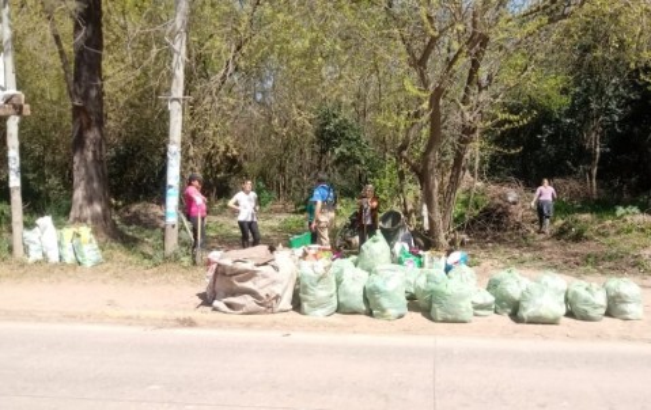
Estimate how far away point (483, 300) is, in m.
8.66
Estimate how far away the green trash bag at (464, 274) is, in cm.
907.0
